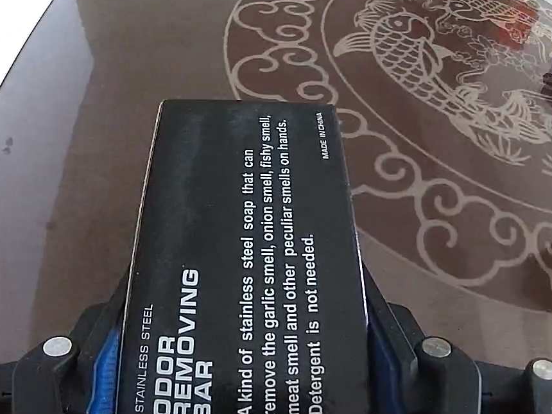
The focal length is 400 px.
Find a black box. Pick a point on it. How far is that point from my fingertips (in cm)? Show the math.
Where the fingertips would meet: at (242, 276), depth ≈ 13.1 cm
Black box: at (244, 342), depth ≈ 8.2 cm
Forward = object depth − fingertip depth = 8.2 − 13.1 = -4.9 cm
Right of the fingertips ≈ 0.0 cm
Down from the fingertips ≈ 0.2 cm
Straight-line distance = √(forward² + right² + down²) = √((-4.9)² + 0.0² + 0.2²) = 4.9 cm
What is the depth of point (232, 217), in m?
0.101
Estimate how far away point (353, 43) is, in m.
0.210
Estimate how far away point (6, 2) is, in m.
0.191
